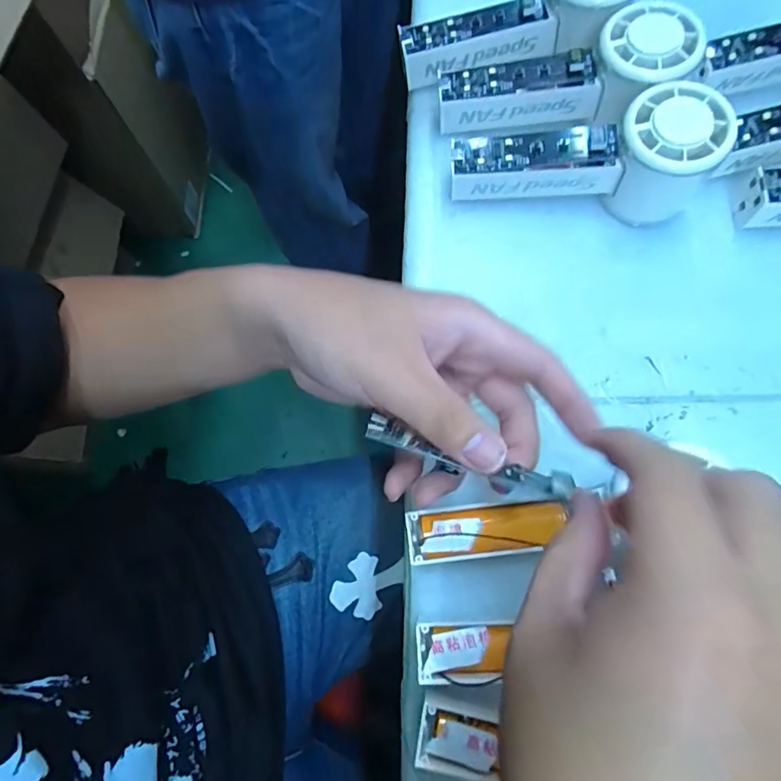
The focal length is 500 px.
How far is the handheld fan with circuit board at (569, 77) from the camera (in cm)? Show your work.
Opposite edges: (440, 133), (704, 30)
Physical size ≈ 17.6 cm
Size in the image = sqrt((704 - 440)^2 + (133 - 30)^2) = 283 px
Distance = focal length * physical size / size in the image = 500 * 17.6 / 283 = 31.1 cm
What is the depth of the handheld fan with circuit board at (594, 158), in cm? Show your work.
Opposite edges: (451, 200), (736, 120)
Physical size ≈ 17.5 cm
Size in the image = sqrt((736 - 451)^2 + (200 - 120)^2) = 296 px
Distance = focal length * physical size / size in the image = 500 * 17.5 / 296 = 29.6 cm
